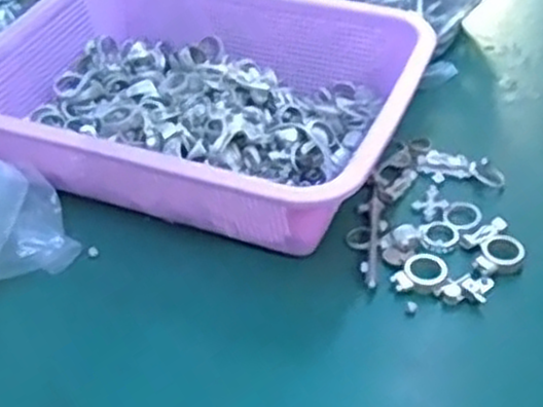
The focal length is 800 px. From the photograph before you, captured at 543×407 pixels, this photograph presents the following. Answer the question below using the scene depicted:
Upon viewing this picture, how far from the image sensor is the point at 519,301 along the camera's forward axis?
0.485m

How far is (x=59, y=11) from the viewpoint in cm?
63.9

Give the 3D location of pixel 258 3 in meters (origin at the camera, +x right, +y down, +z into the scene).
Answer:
(-0.010, -0.157, 0.637)

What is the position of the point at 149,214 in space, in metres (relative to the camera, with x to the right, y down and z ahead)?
(-0.082, 0.007, 0.539)

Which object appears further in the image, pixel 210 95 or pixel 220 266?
pixel 210 95

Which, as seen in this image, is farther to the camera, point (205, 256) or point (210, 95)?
point (210, 95)

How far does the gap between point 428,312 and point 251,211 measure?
0.121m

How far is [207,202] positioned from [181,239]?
0.159 ft

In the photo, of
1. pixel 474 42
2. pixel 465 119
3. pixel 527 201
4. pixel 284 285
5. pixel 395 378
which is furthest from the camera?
pixel 474 42

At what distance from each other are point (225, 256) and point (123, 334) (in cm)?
8.4

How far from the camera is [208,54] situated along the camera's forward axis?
0.645 metres

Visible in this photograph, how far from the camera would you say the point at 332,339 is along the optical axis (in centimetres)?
46.9

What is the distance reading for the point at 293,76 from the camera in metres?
0.635

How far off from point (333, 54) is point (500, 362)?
0.274 meters

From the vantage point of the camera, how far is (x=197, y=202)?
0.499 meters

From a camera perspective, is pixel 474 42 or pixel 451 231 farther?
pixel 474 42

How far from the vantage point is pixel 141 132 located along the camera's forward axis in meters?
0.559

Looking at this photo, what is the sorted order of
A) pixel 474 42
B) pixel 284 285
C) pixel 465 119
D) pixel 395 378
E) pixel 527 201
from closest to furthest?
pixel 395 378
pixel 284 285
pixel 527 201
pixel 465 119
pixel 474 42

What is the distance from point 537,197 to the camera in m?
0.556

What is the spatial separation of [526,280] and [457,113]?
0.178 m

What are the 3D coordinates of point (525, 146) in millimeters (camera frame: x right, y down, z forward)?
(187, -42, 602)

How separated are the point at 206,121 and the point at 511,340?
0.250 m

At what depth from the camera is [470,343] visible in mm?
464
